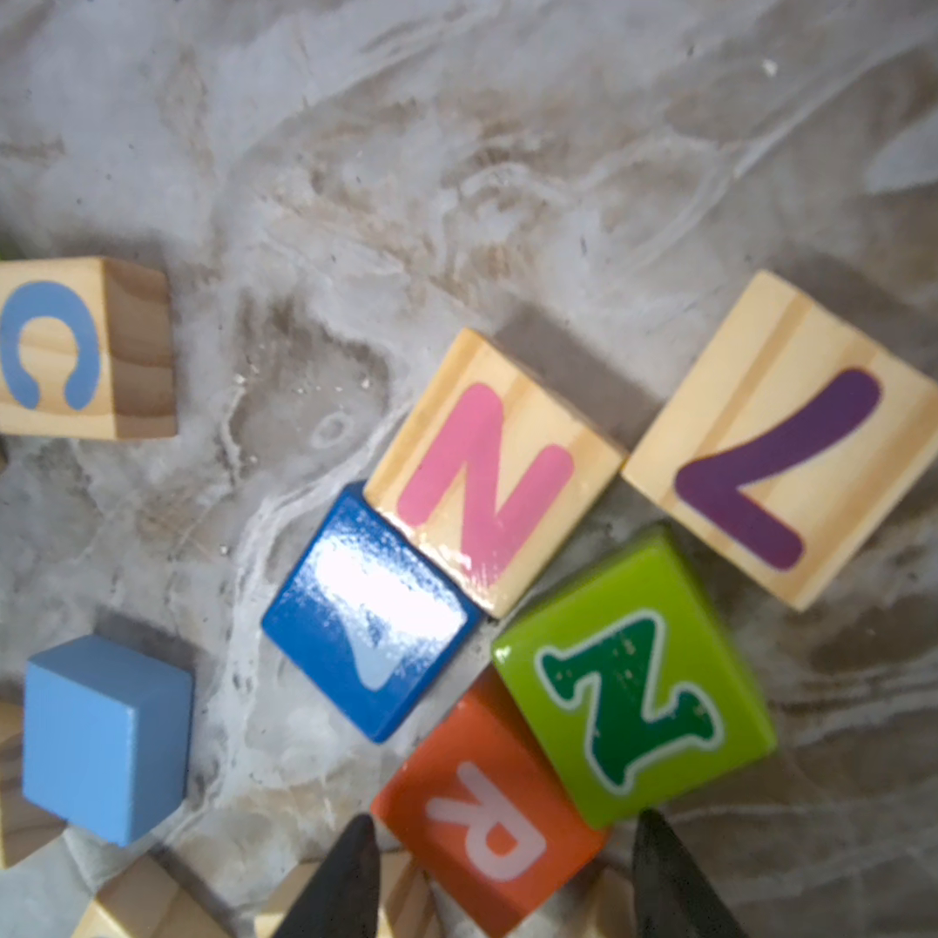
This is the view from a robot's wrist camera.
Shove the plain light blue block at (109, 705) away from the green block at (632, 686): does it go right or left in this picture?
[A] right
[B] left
B
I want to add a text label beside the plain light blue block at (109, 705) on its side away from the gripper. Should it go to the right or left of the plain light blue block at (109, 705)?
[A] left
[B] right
A
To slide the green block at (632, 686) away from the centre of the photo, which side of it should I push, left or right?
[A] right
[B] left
B
